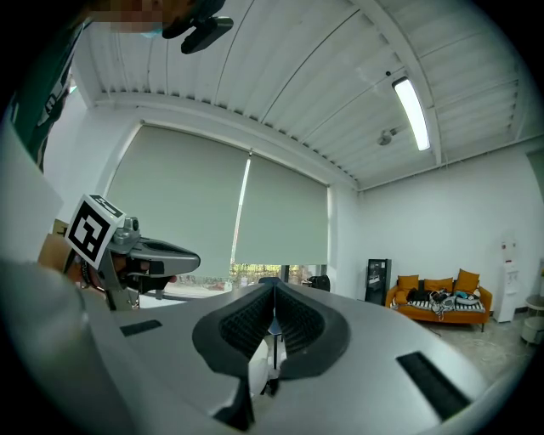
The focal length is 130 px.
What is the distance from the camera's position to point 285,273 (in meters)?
2.009

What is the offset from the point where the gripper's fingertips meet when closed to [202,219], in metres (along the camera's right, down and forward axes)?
(-0.898, -0.031, 1.395)

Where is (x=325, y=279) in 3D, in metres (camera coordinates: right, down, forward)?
(0.989, 1.182, 2.227)

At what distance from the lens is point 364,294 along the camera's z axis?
2.479 meters

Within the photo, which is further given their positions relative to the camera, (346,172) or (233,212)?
(346,172)

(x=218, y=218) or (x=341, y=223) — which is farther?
(x=341, y=223)

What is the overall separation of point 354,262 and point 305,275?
1.288m

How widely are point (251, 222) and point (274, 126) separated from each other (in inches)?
63.78

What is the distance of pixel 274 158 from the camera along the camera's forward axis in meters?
2.144

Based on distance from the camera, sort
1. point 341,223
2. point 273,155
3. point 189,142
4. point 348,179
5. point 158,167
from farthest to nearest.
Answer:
1. point 348,179
2. point 341,223
3. point 273,155
4. point 189,142
5. point 158,167

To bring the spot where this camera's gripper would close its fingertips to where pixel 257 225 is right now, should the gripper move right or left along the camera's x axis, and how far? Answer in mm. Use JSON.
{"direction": "left", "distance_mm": 226}

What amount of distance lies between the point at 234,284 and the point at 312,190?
2270mm

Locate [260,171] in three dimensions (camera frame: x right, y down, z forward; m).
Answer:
(-0.220, -0.776, 2.038)

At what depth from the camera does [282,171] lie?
227.1 cm

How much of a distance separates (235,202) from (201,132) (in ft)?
4.047

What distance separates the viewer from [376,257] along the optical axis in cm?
250.2

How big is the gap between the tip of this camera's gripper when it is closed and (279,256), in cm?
193.1

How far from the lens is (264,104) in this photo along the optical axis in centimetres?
145.8

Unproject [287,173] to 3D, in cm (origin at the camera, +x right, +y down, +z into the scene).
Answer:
(26.2, -83.4, 232.4)

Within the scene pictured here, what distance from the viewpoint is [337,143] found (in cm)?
202.5

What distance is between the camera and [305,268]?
2587 mm

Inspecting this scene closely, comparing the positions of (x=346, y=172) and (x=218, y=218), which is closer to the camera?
(x=218, y=218)

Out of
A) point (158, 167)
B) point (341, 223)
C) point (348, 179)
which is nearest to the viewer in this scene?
point (158, 167)

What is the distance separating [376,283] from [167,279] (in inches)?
129.34

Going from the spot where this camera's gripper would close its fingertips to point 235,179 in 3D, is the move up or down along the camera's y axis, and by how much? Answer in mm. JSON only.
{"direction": "up", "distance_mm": 619}

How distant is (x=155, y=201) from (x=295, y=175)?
2316 mm

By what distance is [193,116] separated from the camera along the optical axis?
1389 millimetres
